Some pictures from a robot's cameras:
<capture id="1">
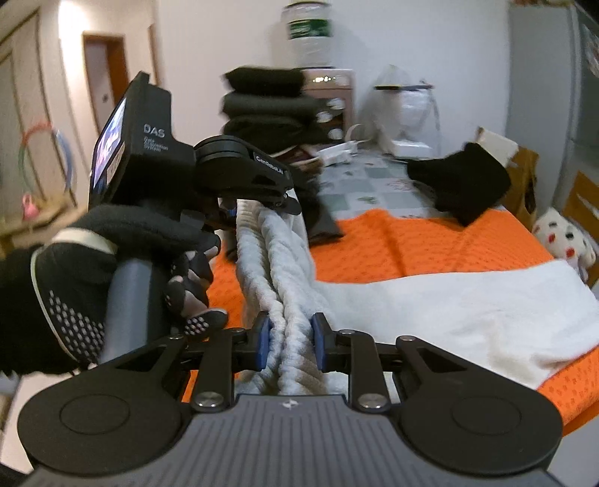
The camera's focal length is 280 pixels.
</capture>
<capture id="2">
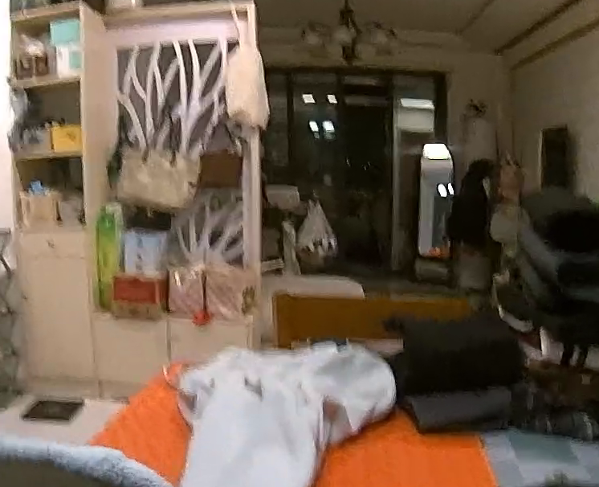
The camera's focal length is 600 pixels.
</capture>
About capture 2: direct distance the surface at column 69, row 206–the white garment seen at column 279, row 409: 246.6 cm
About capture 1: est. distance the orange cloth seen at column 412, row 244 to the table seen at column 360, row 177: 38.0 cm
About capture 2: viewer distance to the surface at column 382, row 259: 604.1 cm
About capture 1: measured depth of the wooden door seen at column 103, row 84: 238.6 cm
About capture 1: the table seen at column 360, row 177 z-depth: 84.8 cm
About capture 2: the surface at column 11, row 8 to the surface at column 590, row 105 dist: 363.2 cm
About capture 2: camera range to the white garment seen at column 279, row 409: 72.8 cm
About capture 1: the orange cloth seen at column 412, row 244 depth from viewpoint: 54.2 cm
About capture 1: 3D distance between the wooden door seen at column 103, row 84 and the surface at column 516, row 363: 403.8 cm
